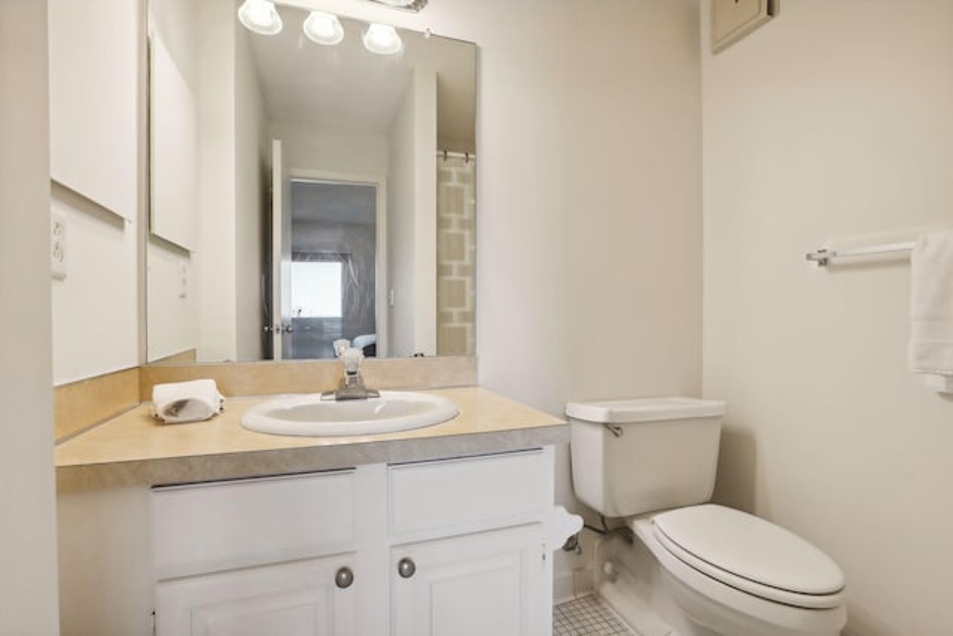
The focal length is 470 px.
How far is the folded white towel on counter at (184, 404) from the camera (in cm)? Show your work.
Edge pixels: (152, 407), (224, 398)
Actual size ≈ 15.7 cm
Size in the image = √((224 - 152)² + (407 - 398)²) = 73 px
Distance from the camera = focal length · actual size / size in the image = 470 · 15.7 / 73 = 101.1 cm
